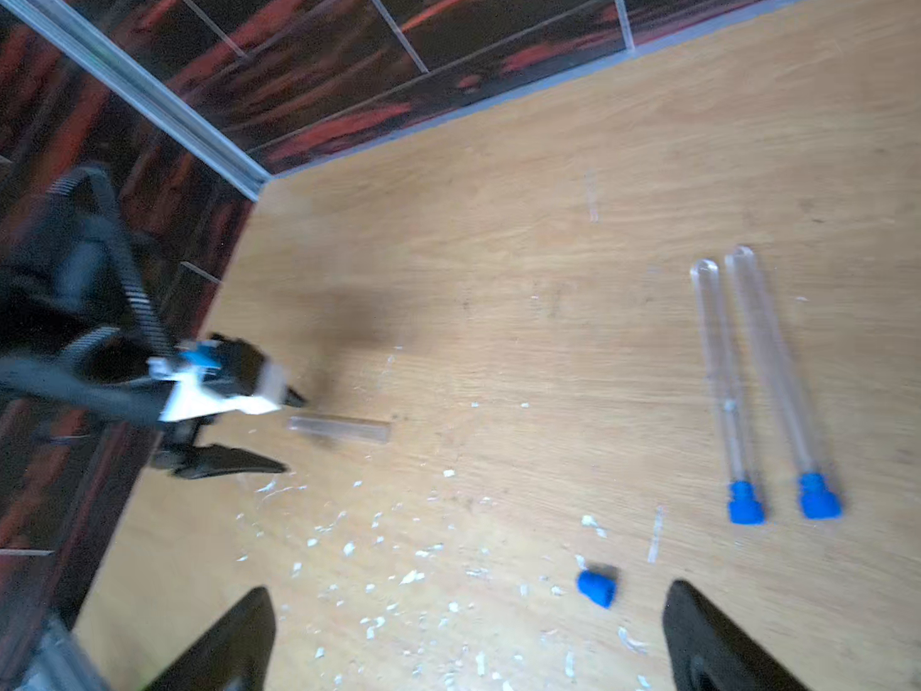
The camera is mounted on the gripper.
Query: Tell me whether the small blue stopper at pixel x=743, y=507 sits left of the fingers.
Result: no
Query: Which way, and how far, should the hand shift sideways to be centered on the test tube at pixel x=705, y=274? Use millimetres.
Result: right by 167 mm
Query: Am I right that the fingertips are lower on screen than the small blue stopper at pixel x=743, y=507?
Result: yes
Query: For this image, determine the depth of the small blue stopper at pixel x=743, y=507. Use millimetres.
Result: 229 mm
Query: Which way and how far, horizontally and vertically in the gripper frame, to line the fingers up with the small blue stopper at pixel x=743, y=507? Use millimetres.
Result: right by 153 mm and down by 79 mm
